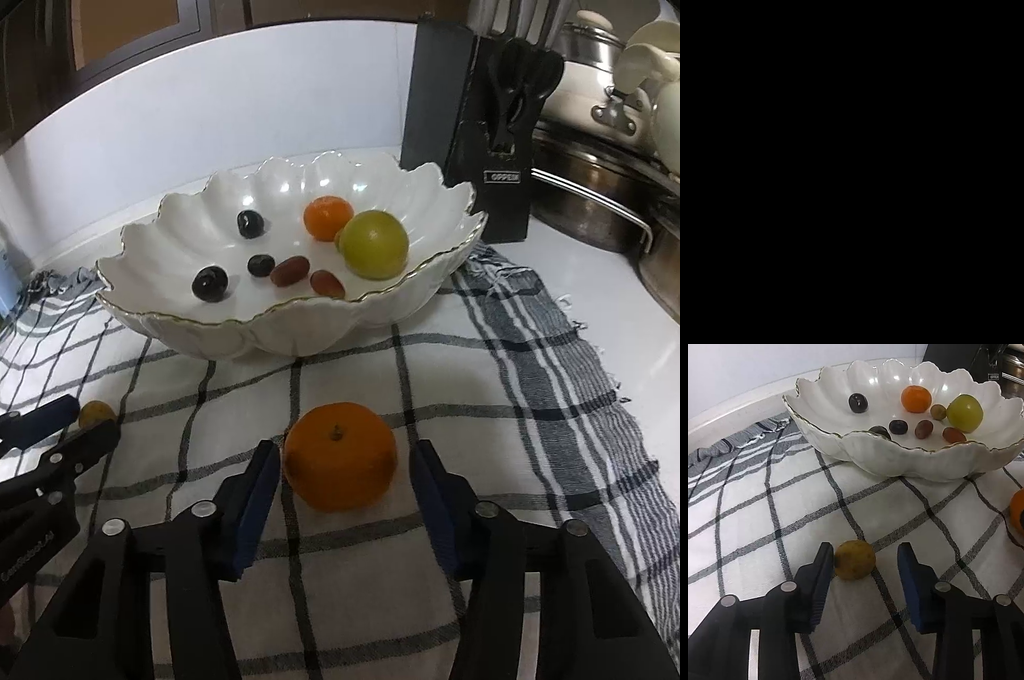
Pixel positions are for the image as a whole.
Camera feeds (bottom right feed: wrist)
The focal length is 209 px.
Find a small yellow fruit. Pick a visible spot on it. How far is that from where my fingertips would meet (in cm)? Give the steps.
Where the fingertips would meet: at (865, 549), depth ≈ 13.1 cm
Small yellow fruit: at (855, 560), depth ≈ 12.3 cm
Forward = object depth − fingertip depth = 12.3 − 13.1 = -0.8 cm
Right of the fingertips ≈ -0.6 cm
Down from the fingertips ≈ 0.5 cm
Total distance = √(forward² + right² + down²) = √((-0.8)² + (-0.6)² + 0.5²) = 1.1 cm
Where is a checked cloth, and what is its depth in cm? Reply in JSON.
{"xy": [732, 522], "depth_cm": 16.8}
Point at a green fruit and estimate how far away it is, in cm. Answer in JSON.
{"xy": [964, 414], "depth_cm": 21.7}
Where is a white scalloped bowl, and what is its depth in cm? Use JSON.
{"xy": [922, 462], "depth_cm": 13.5}
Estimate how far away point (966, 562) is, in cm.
13.2
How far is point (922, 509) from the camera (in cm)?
16.9
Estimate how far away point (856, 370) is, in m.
0.292
